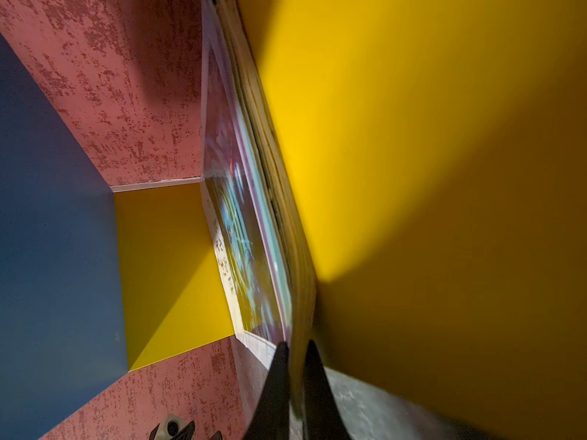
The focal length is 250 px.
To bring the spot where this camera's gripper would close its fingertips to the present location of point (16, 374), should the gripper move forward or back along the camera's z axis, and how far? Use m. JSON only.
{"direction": "forward", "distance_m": 0.020}

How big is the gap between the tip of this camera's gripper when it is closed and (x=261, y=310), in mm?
57

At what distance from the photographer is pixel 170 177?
2.011ft

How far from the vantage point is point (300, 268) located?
0.090m

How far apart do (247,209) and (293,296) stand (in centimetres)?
5.7

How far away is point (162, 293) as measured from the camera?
298 millimetres

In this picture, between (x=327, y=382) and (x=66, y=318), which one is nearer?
(x=327, y=382)

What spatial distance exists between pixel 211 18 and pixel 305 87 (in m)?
0.085

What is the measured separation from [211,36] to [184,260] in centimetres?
25.4

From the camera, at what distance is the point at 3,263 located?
118 millimetres

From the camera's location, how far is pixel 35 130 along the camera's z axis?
0.527 ft

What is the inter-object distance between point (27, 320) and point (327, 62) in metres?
0.181

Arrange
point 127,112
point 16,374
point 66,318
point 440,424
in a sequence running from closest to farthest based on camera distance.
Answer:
1. point 440,424
2. point 16,374
3. point 66,318
4. point 127,112

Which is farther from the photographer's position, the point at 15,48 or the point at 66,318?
the point at 15,48

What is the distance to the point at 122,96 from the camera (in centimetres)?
33.2

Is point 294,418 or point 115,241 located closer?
point 294,418

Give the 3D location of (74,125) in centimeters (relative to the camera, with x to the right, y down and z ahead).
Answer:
(-32.3, -13.0, 35.9)

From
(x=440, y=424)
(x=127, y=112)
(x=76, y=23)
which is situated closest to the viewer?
(x=440, y=424)

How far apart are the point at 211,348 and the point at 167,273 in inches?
14.93

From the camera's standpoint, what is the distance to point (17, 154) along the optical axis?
14.0 centimetres

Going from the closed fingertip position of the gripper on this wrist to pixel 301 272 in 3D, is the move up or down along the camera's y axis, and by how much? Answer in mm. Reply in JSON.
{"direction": "up", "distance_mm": 31}

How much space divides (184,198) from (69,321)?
0.647ft

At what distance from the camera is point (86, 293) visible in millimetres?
199

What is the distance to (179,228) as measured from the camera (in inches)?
12.85

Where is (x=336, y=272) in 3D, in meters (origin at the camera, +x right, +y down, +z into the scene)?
(0.014, 0.016, 0.081)

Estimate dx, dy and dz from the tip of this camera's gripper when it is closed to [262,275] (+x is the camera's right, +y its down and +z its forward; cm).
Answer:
(-1.5, -2.1, 3.5)

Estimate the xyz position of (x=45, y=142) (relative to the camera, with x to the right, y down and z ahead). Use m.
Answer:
(-0.174, -0.051, 0.170)
